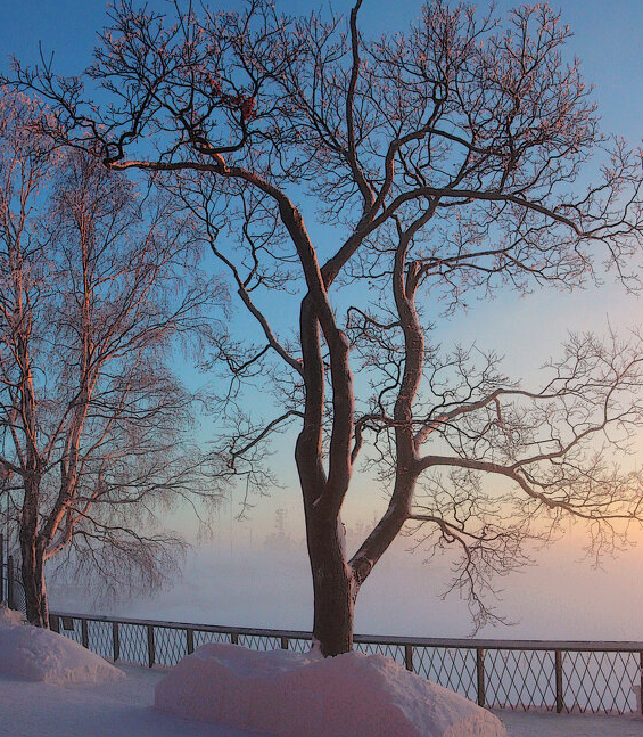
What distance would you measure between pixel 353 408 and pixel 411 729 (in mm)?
4323

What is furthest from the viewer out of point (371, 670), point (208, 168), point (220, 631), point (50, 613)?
point (50, 613)

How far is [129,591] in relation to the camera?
13.9 m

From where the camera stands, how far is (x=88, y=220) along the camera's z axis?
46.9ft

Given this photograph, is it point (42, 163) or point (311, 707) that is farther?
point (42, 163)

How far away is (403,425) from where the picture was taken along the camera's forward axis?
1051 cm

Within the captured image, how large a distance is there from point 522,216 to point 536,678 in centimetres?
648

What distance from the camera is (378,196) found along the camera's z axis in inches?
442

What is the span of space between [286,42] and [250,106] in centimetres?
236

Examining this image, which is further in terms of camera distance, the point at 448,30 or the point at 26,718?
the point at 448,30

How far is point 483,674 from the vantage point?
427 inches

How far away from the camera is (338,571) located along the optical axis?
10.0m

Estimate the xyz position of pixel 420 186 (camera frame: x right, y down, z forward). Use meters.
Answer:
(1.37, -2.52, 11.48)

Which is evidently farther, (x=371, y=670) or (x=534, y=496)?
(x=534, y=496)

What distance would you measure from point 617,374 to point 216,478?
630 centimetres

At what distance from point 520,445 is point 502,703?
3452mm

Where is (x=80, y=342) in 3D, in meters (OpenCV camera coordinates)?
(-4.09, -0.44, 13.96)

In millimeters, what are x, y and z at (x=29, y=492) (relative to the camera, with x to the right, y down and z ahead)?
(-4639, 1967, 13022)

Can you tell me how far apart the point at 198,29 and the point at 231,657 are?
659cm

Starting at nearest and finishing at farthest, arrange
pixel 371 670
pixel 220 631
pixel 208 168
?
pixel 371 670, pixel 208 168, pixel 220 631

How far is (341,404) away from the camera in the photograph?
10087 millimetres

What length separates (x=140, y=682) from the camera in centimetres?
1135

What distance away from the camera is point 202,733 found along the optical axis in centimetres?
739
